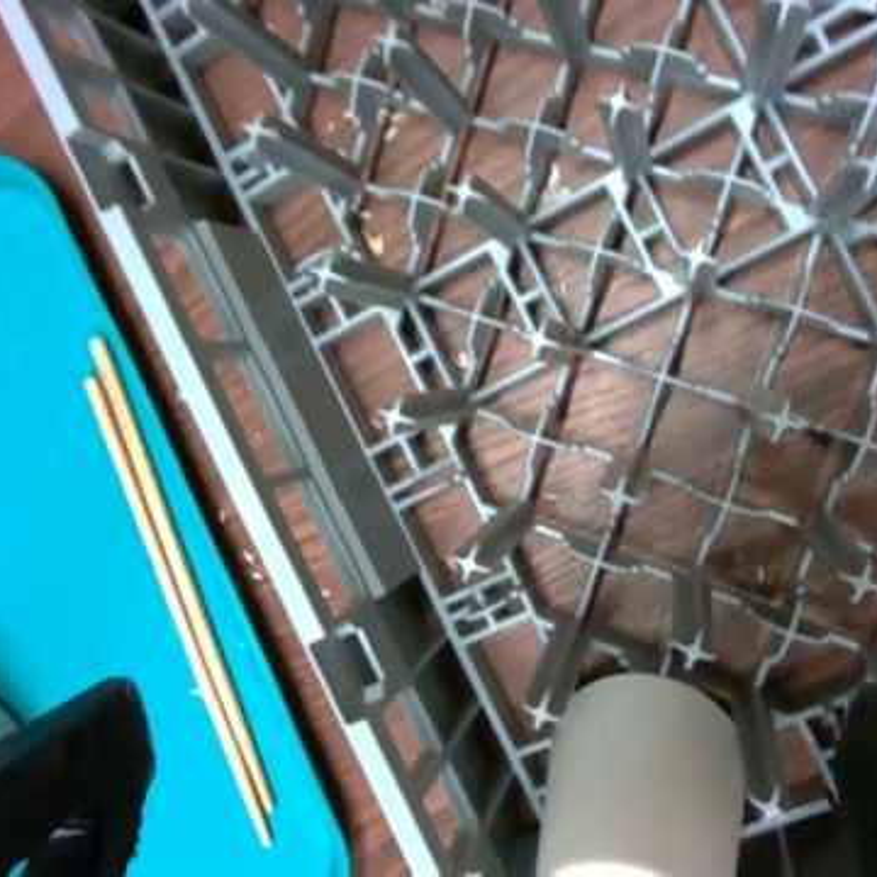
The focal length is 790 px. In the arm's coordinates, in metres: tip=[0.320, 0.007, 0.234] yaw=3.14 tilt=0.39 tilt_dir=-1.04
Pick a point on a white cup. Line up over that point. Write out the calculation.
White cup: pixel (646, 780)
Where the gripper would land: (611, 467)
Gap right in the picture ≈ 0.017 m
Gap up in the picture ≈ -0.095 m
Picture right, in the arm's axes = (cos(yaw), sin(yaw)) = (cos(3.14), sin(3.14)) = (-1.000, 0.002)
Picture up, in the arm's axes = (-sin(yaw), cos(yaw)) = (-0.002, -1.000)
Move = gap right × picture right + gap up × picture up = 0.017 × (-1.000, 0.002) + (-0.095) × (-0.002, -1.000) = (-0.017, 0.095) m
Target = tip + move = (0.320, 0.007) + (-0.017, 0.095) = (0.303, 0.102) m
Length of the move = √((-0.017)² + 0.095²) = 0.097 m
Lined up to begin with (within 0.02 m)? 0.097 ≥ 0.02, so no
